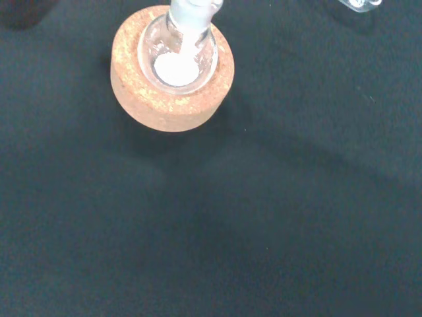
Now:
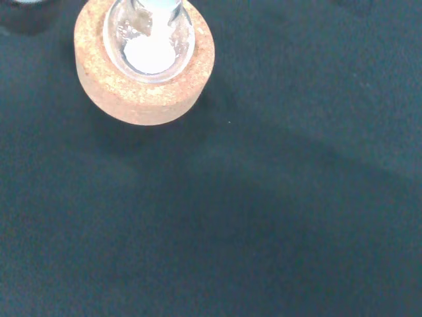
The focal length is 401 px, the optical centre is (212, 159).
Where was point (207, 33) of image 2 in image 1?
[228, 51]
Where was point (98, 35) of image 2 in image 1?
[133, 52]
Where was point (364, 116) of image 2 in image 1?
[367, 126]
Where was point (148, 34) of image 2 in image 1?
[177, 52]
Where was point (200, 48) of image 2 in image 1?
[222, 64]
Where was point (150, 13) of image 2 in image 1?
[181, 34]
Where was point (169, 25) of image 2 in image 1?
[197, 45]
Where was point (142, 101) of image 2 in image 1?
[171, 110]
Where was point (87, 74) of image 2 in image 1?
[123, 86]
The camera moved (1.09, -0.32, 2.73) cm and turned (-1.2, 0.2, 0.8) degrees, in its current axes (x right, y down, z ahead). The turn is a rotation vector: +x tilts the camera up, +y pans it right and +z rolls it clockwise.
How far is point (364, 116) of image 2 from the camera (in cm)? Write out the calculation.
In image 1: (367, 126)
Lens distortion: small
Corrected for the turn = (367, 126) rotated by (1.2, -0.2, -0.8) degrees = (365, 115)
Shift in x = 365 - 364 = 1 px, too small to triangulate
Depth ~ 29.4 cm
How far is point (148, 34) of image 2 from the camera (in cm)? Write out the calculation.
In image 1: (177, 52)
Lens distortion: small
Corrected for the turn = (177, 52) rotated by (1.2, -0.2, -0.8) degrees = (174, 43)
Shift in x = 174 - 148 = 26 px
Pixels from centre = 174 - 212 = -38 px
Depth = (focal length * move right - pixels from centre * move ahead) / shift = (401 * 1.09 - (-38) * 2.73) / 26 = (437.09 - (-103.74)) / 26 = 540.83 / 26 = 20.8 cm
